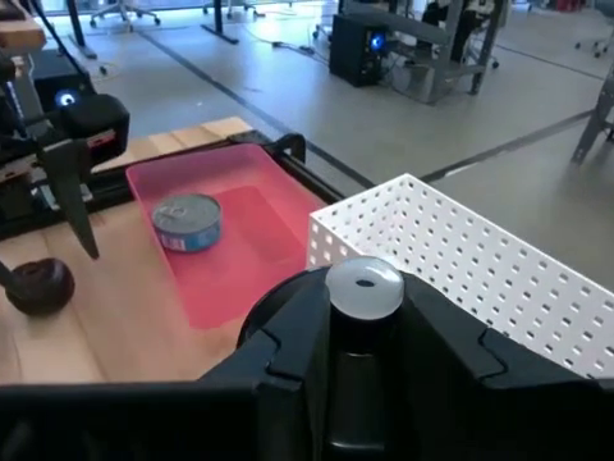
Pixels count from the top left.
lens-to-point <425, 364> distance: 0.3 ft
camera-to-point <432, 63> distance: 10.7 ft
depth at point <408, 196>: 1.5 ft
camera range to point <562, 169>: 8.5 ft
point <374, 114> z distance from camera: 10.2 ft
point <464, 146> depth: 9.1 ft
